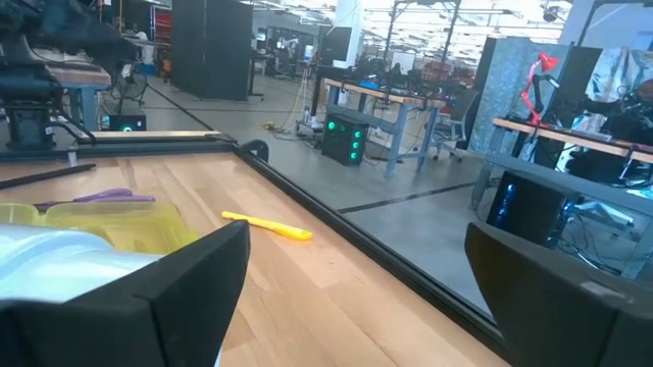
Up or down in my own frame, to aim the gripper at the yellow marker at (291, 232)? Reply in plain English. Shift down.
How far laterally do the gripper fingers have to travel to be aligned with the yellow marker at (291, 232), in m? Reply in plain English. For the yellow marker at (291, 232): 0.062 metres left.
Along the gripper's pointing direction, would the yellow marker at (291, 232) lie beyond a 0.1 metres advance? Yes.
